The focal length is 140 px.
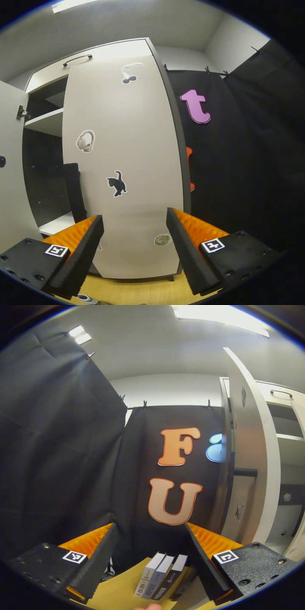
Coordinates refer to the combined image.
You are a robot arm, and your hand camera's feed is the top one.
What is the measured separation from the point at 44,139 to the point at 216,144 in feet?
3.089

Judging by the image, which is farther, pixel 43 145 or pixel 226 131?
pixel 226 131

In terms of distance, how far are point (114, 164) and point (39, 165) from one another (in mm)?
396

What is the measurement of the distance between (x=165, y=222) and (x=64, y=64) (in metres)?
0.639

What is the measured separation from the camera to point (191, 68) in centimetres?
91.5

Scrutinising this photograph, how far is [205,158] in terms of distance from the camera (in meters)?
0.796

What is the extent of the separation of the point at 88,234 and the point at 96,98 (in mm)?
303

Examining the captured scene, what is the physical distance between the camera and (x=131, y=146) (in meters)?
0.266

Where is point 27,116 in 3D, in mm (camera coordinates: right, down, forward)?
(-447, -161, 321)

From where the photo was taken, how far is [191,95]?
828 millimetres

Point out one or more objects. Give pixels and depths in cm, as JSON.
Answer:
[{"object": "black handle", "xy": [73, 190], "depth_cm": 21.8}, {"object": "white cabinet", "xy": [44, 80], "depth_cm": 31.0}]

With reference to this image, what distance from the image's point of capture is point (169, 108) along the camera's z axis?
0.915 ft

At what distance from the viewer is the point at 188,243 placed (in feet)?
0.254

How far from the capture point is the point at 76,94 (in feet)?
0.896

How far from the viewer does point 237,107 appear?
0.807 m

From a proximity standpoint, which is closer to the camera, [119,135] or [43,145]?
[119,135]

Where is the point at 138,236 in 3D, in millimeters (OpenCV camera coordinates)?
(-22, 216, 249)

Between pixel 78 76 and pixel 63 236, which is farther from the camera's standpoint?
pixel 78 76
